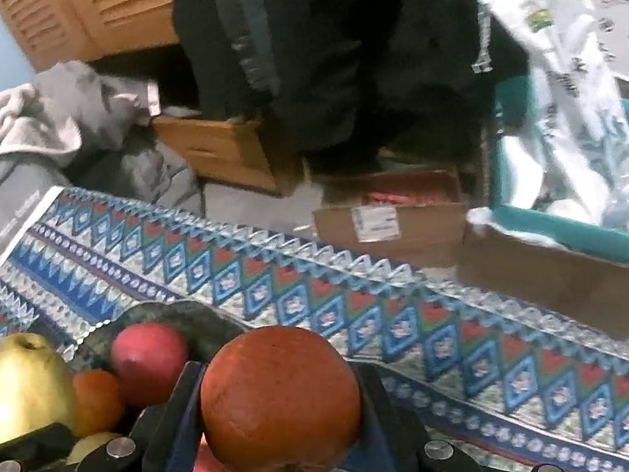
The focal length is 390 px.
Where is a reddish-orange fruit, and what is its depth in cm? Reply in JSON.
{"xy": [279, 397], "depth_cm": 9.2}
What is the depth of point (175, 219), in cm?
43.0
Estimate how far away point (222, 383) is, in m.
0.097
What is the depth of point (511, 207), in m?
0.356
